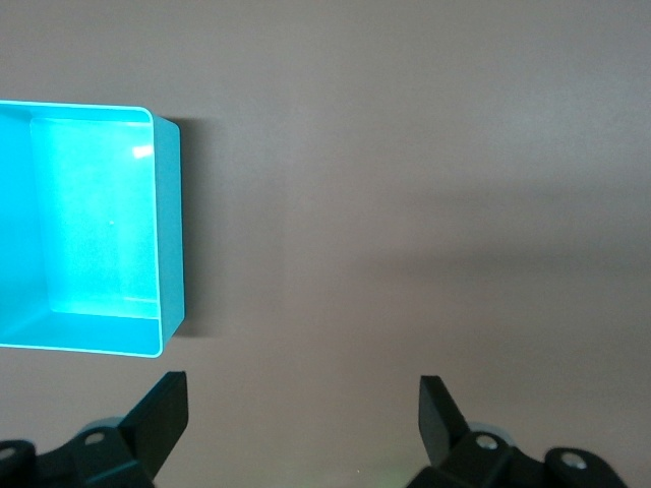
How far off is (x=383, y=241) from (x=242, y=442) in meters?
0.418

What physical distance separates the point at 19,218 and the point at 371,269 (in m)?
0.518

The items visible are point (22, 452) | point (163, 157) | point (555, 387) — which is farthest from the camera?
point (555, 387)

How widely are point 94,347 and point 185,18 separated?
1.529 feet

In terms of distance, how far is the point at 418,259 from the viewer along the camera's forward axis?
0.586 meters

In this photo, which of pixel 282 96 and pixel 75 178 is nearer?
pixel 282 96

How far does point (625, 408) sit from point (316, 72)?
700 millimetres

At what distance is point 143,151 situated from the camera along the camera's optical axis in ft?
1.868

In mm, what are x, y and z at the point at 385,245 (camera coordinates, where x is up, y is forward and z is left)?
(4, 584, -83)

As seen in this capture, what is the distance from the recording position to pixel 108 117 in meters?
0.535

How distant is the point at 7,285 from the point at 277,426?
453 mm

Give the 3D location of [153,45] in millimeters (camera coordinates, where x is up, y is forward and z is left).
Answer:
(280, 539, 242)

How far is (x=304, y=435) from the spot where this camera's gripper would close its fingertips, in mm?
555

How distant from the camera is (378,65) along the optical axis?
0.532m

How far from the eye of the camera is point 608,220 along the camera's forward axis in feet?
1.845

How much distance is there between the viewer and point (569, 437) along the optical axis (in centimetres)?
63.7

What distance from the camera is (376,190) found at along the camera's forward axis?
568 mm

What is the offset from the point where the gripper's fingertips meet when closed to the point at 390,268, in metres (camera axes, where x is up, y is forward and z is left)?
(0.031, 0.427, -0.102)

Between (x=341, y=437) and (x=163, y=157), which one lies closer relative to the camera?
(x=163, y=157)

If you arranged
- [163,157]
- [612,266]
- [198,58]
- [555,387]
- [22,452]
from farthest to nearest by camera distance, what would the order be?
[555,387]
[612,266]
[198,58]
[163,157]
[22,452]

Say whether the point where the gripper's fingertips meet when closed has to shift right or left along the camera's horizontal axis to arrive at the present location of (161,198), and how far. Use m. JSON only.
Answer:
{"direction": "left", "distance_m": 0.202}

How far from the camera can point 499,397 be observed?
62.7 cm

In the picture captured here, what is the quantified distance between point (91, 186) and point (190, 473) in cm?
50.9

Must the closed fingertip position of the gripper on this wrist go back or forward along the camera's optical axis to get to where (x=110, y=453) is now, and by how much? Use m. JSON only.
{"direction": "back", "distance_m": 0.067}

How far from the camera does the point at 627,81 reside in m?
0.524

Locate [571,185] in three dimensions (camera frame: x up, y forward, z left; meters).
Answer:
(0.089, 0.555, -0.344)

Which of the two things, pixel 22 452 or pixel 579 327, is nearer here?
pixel 22 452
